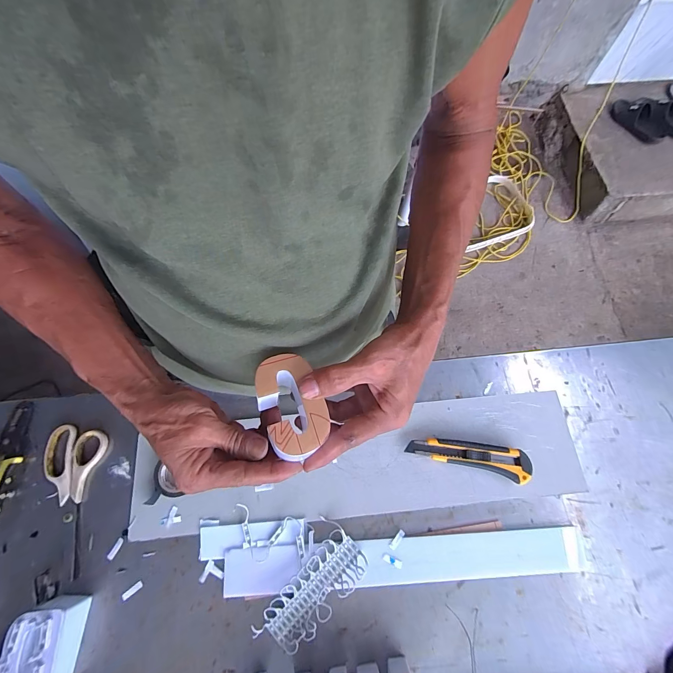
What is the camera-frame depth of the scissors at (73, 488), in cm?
42.9
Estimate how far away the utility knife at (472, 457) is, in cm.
43.9
